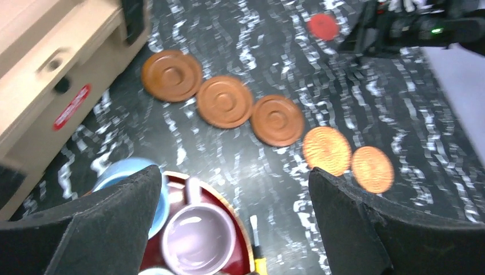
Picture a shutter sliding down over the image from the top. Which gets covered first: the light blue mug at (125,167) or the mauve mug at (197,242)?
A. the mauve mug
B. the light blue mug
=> B. the light blue mug
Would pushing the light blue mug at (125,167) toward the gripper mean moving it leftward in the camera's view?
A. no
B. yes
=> A. no
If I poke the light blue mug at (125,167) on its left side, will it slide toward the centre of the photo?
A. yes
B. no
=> A. yes
